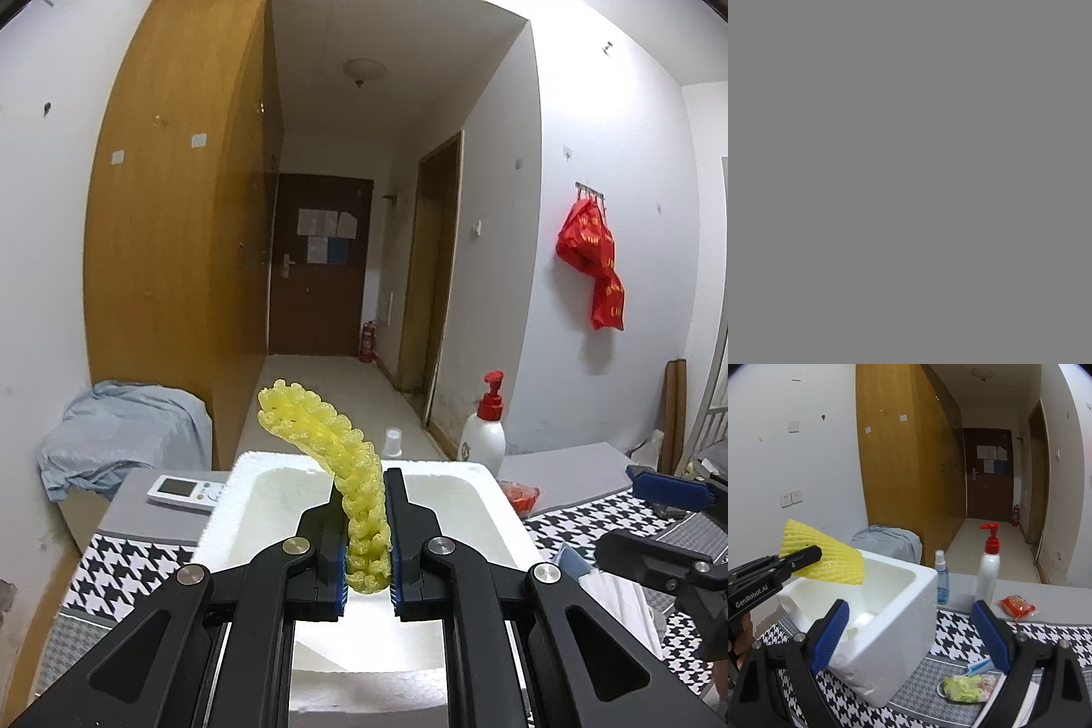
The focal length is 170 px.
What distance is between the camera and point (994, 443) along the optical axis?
278.1cm

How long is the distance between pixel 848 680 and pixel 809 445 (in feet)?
4.506

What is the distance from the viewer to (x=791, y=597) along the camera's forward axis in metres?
0.196

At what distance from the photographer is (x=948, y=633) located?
303 millimetres

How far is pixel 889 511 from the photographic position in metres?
1.537

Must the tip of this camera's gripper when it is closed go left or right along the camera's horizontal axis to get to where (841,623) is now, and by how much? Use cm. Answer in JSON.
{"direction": "left", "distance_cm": 4.5}

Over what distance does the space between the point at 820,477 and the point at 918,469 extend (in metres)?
0.764

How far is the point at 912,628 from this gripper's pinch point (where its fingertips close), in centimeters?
8.2

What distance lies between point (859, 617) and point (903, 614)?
212 millimetres

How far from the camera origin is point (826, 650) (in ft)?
0.229

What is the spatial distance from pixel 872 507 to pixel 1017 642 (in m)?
1.650

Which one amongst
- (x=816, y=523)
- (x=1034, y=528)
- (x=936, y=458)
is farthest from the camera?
(x=1034, y=528)

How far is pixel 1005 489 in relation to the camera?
121.51 inches

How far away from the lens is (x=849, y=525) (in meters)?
1.467

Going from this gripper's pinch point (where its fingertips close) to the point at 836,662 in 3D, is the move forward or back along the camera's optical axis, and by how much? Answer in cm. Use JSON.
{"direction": "back", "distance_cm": 2.1}

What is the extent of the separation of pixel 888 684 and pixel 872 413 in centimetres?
174.0

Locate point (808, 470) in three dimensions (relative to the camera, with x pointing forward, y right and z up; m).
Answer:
(0.984, -0.726, 0.549)

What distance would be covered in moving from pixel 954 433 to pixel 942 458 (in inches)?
41.46

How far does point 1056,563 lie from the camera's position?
113.6 centimetres

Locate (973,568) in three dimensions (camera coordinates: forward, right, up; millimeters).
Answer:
(1861, 730, -256)

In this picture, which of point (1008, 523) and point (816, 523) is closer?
point (816, 523)

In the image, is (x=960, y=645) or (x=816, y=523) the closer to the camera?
(x=960, y=645)

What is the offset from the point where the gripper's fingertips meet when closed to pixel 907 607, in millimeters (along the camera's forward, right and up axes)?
(44, -3, -21)

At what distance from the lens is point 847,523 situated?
1.443m

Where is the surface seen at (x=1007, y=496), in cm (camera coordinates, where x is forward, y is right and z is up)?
(312.2, 206.0, 107.3)

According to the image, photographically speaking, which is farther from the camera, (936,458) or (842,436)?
(936,458)

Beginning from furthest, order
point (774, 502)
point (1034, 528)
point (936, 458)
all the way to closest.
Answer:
point (1034, 528) → point (936, 458) → point (774, 502)
